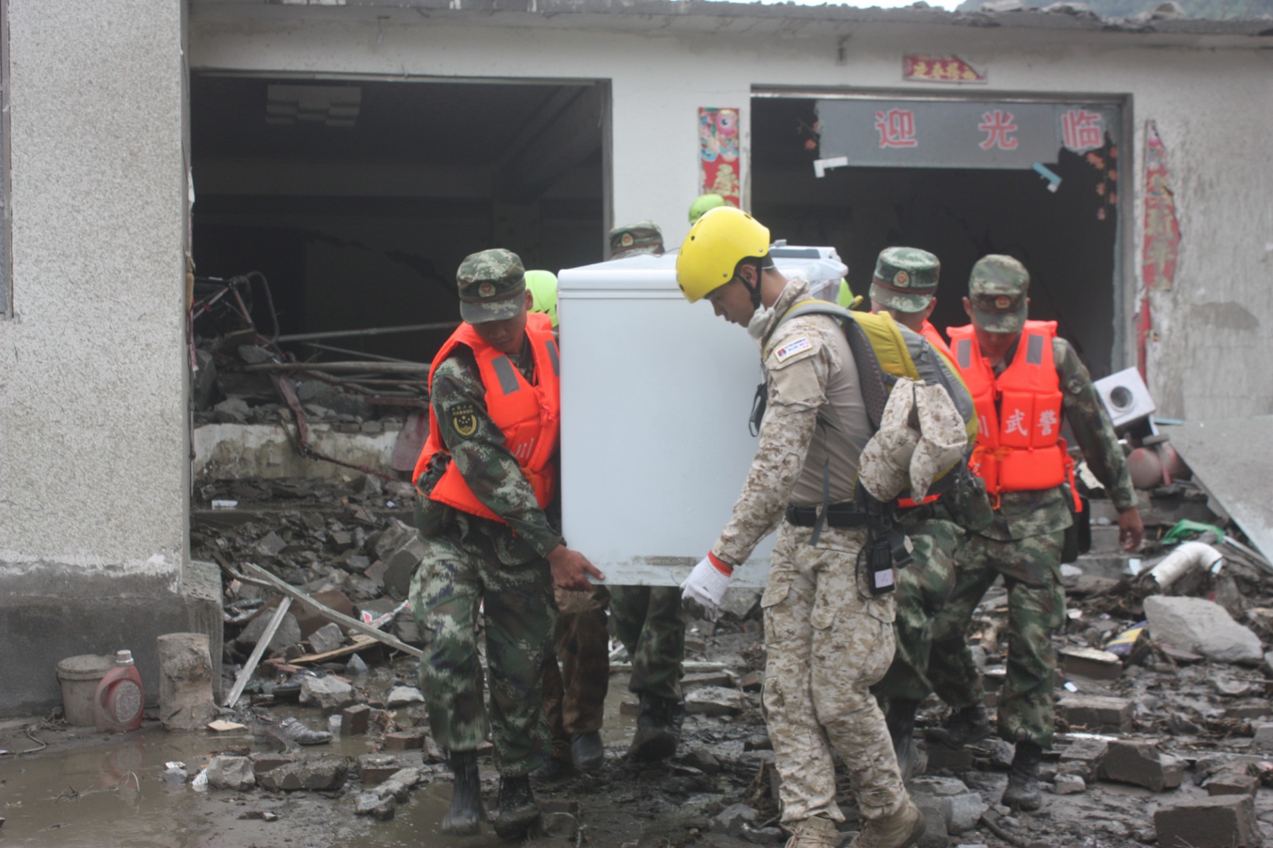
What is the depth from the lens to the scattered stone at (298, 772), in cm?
397.7
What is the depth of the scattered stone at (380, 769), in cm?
410.2
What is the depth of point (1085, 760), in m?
4.387
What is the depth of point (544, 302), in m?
5.414
